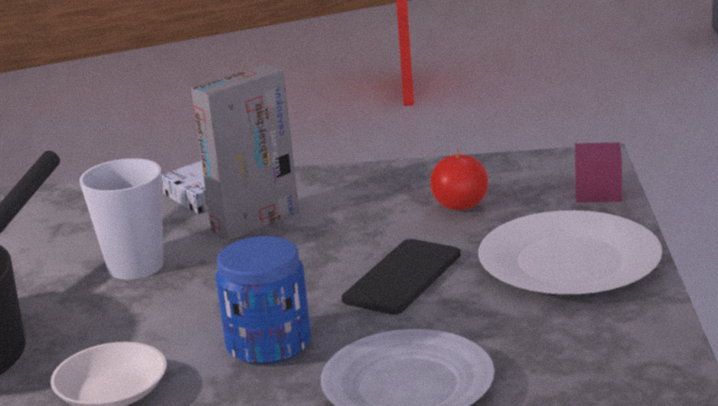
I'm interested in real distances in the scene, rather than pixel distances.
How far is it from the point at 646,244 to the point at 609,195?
140mm

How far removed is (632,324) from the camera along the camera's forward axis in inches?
53.64

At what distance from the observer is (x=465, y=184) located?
5.227ft

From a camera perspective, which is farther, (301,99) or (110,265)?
(301,99)

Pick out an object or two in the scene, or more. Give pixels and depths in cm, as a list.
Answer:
- bowl (109, 375): 134.7 cm
- block (598, 172): 160.4 cm

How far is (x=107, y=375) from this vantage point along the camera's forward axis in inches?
53.01

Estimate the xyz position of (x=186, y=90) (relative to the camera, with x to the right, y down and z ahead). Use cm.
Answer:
(-58.3, -38.2, 464.4)

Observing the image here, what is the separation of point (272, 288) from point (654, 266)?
1.347ft

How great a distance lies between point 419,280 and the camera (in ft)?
4.80

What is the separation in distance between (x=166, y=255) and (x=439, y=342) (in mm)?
396

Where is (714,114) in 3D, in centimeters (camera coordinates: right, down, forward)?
(105.5, -26.3, 407.5)

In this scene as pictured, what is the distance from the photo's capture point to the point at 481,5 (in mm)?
5240

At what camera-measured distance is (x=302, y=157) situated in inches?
158.68

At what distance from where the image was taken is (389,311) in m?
1.42

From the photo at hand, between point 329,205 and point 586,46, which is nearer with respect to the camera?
point 329,205

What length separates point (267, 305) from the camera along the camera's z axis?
1.32m

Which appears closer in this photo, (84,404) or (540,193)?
(84,404)

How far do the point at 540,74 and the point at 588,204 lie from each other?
115.43 inches
